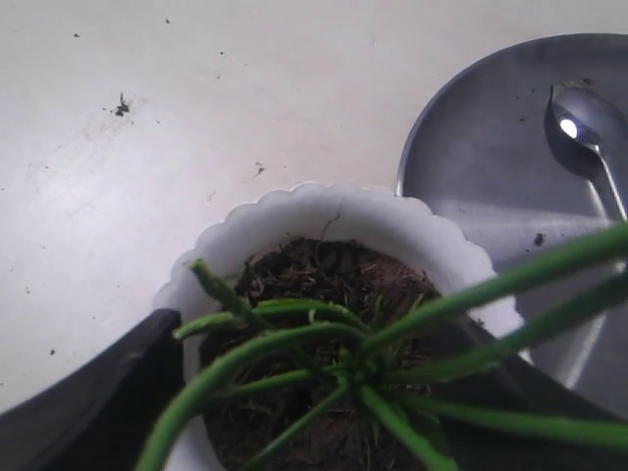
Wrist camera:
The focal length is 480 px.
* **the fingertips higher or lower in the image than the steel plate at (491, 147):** lower
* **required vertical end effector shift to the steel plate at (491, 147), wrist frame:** up 1.2 centimeters
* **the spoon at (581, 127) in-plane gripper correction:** right 15.6 centimeters and up 2.3 centimeters
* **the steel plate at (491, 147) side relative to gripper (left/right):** right
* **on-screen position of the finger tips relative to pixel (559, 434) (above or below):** above
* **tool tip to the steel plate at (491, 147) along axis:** 17.6 centimeters
